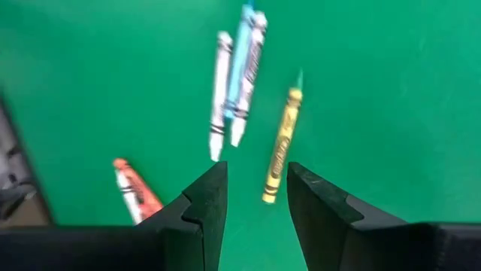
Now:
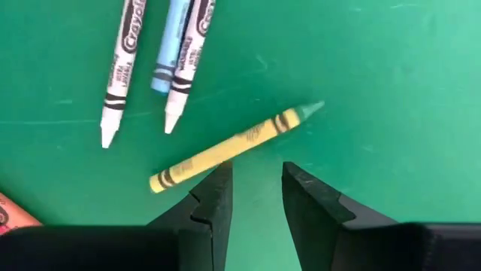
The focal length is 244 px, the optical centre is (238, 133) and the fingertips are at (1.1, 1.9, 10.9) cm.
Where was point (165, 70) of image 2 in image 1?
[231, 104]
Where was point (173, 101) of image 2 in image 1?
[235, 123]
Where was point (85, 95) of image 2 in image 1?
[198, 124]
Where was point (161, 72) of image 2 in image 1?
[230, 106]
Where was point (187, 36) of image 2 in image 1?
[240, 81]
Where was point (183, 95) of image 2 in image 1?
[241, 120]
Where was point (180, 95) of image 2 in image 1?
[239, 120]
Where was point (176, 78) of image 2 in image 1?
[237, 109]
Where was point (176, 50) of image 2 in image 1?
[237, 91]
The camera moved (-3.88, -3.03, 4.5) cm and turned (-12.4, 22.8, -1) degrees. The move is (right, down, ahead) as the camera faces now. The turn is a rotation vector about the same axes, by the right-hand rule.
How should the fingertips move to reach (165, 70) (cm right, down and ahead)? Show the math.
Same point in image 1: (231, 104)
Lens distortion: small
With the camera's turn undone = (231, 104) rotated by (12.4, -22.8, 1) degrees = (124, 40)
Shift in x = 124 - 165 = -41 px
Pixels from centre = 124 - 238 = -114 px
Depth = (focal length × move right - pixels from centre × move ahead) / shift = (244 × (-3.88) - (-114) × 4.5) / (-41) = (-946.72 - (-513)) / (-41) = -433.72 / (-41) = 10.6 cm
Right of the camera = (x - centre x) × depth / focal length = (165 - 238) × 10.6 / 244 = -3.2 cm
Down from the camera = (y - centre y) × depth / focal length = (70 - 133) × 10.6 / 244 = -2.7 cm
From the fingertips = (right, down, depth) - fingertips = (-3.2, -2.7, 10.6) - (1.1, 1.9, 10.9) = (-4.3, -4.6, -0.3) cm
Between the fingers? no
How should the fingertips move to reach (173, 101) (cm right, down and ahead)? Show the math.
Same point in image 1: (235, 123)
Lens distortion: small
With the camera's turn undone = (235, 123) rotated by (12.4, -22.8, 1) degrees = (130, 64)
Shift in x = 130 - 173 = -43 px
Pixels from centre = 130 - 238 = -108 px
Depth = (focal length × move right - pixels from centre × move ahead) / shift = (244 × (-3.88) - (-108) × 4.5) / (-43) = (-946.72 - (-486)) / (-43) = -460.72 / (-43) = 10.7 cm
Right of the camera = (x - centre x) × depth / focal length = (173 - 238) × 10.7 / 244 = -2.9 cm
Down from the camera = (y - centre y) × depth / focal length = (101 - 133) × 10.7 / 244 = -1.4 cm
From the fingertips = (right, down, depth) - fingertips = (-2.9, -1.4, 10.7) - (1.1, 1.9, 10.9) = (-4.0, -3.3, -0.2) cm
Between the fingers? no
